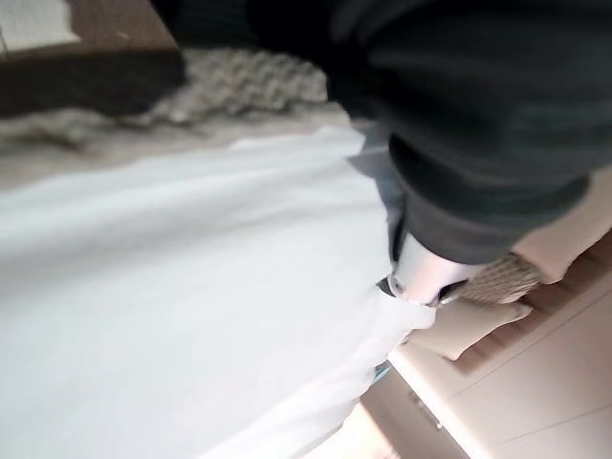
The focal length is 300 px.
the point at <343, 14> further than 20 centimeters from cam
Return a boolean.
False
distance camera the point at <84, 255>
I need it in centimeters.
8.9 centimeters.
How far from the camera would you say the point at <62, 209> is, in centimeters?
7.7 centimeters.
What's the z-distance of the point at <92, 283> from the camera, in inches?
3.4 inches.
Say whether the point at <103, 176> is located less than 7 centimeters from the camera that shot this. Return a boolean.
False
